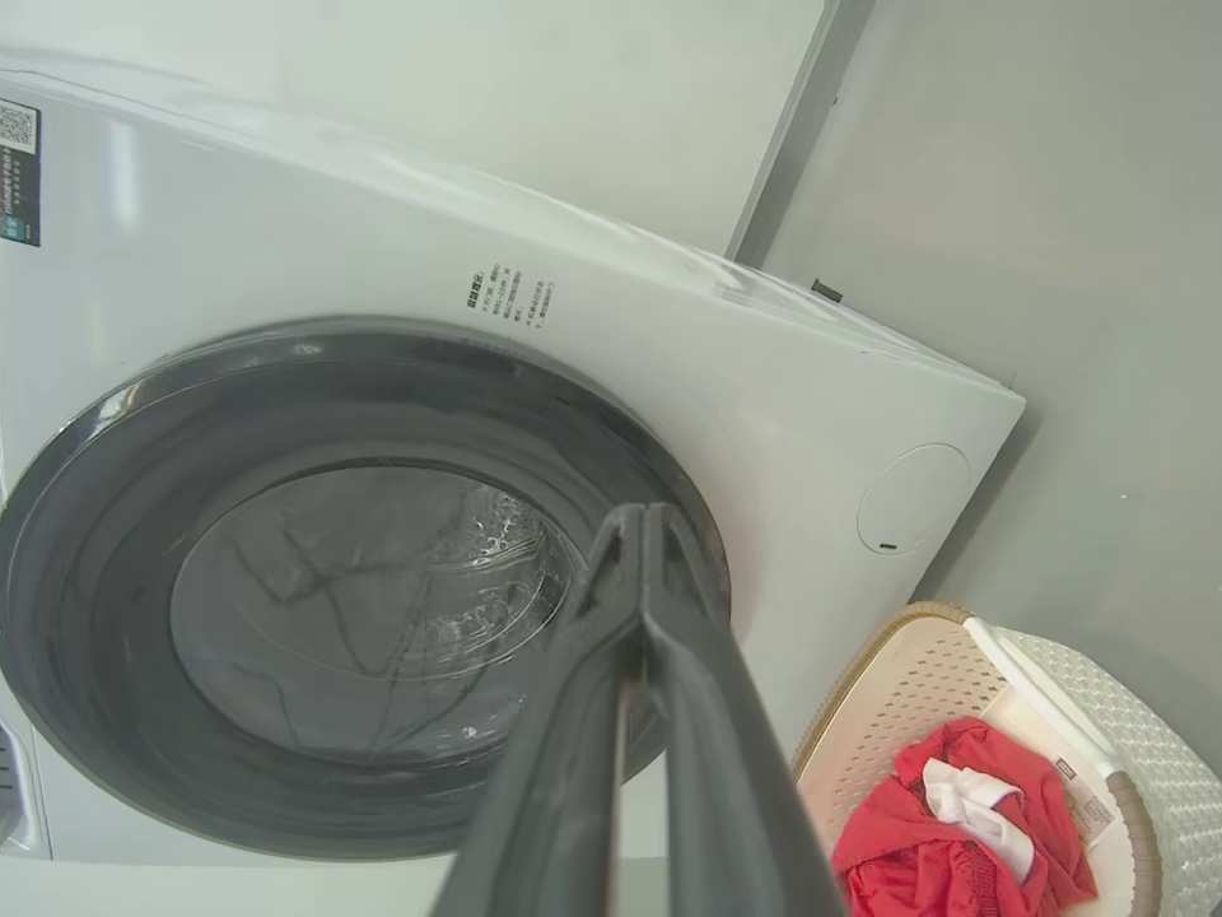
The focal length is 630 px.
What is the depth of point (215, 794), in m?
0.49
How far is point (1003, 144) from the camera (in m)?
0.64
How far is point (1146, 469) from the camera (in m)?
0.46
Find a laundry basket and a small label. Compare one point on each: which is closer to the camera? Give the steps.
Laundry basket: pixel (945, 666), depth ≈ 49.1 cm
Small label: pixel (12, 119), depth ≈ 28.1 cm
Depths: 28.1 < 49.1
Closer: small label
